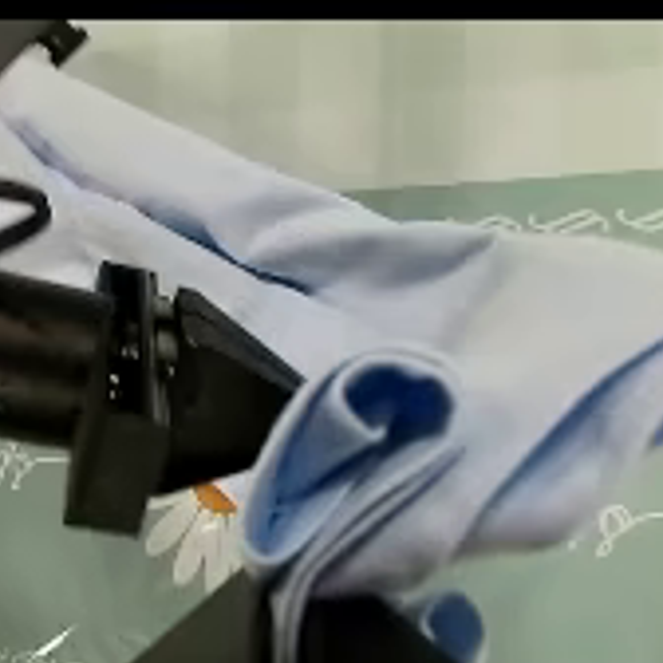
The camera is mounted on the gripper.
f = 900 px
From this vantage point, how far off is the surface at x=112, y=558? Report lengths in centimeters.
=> 47.7 centimeters, roughly.
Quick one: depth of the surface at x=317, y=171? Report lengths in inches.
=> 17.0 inches.
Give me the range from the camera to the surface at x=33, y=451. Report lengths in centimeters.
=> Estimated at 50.2 centimeters.
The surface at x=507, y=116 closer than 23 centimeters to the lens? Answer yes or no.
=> no
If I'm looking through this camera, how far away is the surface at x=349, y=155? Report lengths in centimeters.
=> Estimated at 42.5 centimeters.
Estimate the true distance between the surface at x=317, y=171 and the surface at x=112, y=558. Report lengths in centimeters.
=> 23.2 centimeters
